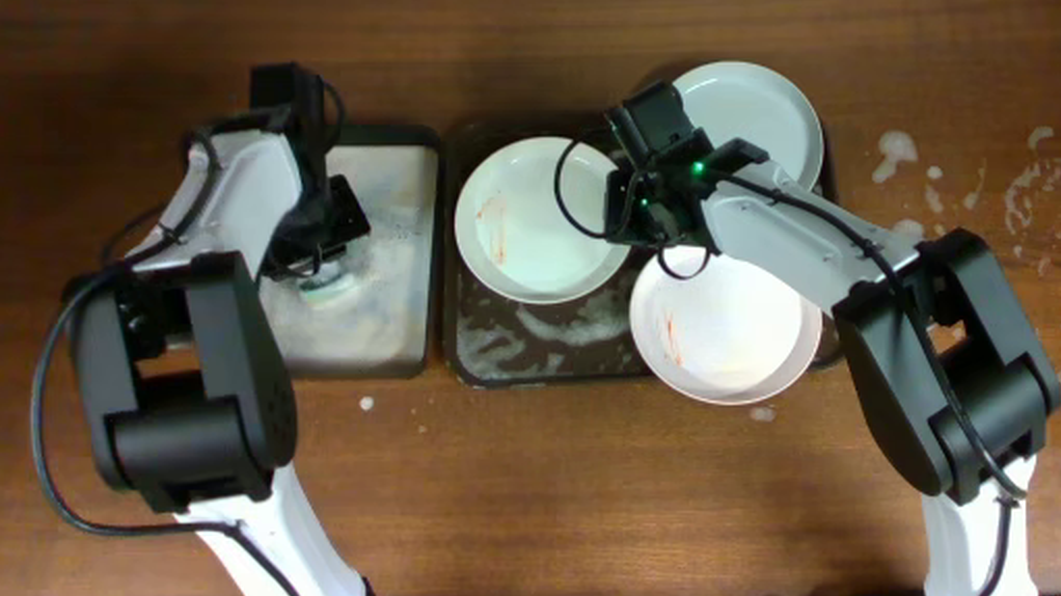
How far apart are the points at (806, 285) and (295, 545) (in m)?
0.359
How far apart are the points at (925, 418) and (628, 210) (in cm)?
40.6
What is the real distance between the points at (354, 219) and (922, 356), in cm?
54.8
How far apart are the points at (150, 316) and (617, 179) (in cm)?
43.1
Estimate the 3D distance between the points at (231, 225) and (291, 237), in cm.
25.6
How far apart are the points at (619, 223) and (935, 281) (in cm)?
36.5
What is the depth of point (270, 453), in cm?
51.0
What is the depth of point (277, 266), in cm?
83.6
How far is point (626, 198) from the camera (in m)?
0.862
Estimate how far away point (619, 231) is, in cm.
85.8
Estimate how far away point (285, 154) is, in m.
0.664
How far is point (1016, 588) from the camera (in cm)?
63.8
